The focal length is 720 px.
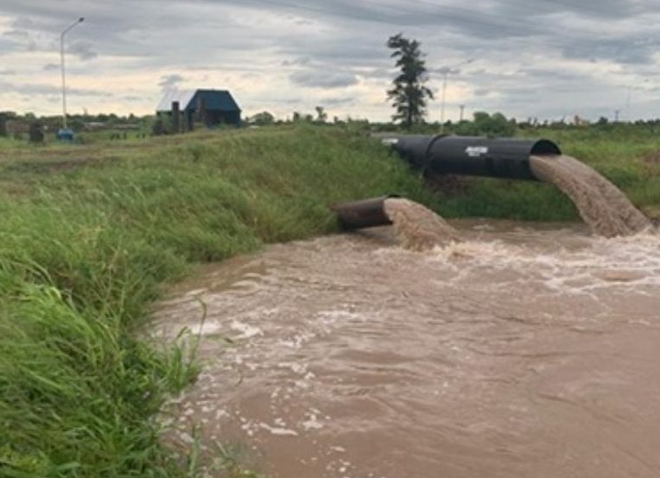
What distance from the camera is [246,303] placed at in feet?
24.8

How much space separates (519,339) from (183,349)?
290 centimetres

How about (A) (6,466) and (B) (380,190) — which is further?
(B) (380,190)

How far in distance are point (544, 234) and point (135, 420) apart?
10014 mm

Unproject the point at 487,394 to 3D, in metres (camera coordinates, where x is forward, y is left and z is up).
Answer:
(5.05, -1.10, -1.09)

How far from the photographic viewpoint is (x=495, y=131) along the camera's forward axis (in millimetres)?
20983

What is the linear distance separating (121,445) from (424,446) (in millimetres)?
1733

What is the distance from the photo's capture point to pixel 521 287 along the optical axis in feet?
27.2

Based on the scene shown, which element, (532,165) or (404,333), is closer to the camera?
(404,333)

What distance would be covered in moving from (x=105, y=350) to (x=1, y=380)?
97 centimetres

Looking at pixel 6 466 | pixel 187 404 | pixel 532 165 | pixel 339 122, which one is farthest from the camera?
pixel 339 122

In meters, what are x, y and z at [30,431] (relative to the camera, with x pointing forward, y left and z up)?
(3.61, 1.50, -0.96)

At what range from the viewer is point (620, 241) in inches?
442

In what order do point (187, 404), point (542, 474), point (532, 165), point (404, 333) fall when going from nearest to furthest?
point (542, 474), point (187, 404), point (404, 333), point (532, 165)

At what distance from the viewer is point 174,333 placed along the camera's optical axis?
6423mm

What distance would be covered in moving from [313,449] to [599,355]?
9.26ft

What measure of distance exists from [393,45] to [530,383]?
21696 mm

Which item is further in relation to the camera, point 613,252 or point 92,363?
point 613,252

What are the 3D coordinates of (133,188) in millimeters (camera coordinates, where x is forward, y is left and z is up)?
(10771, 2932, 751)

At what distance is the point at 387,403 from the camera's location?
4.90m

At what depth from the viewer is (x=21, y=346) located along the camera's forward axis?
4.12 meters

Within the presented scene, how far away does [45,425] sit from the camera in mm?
3747
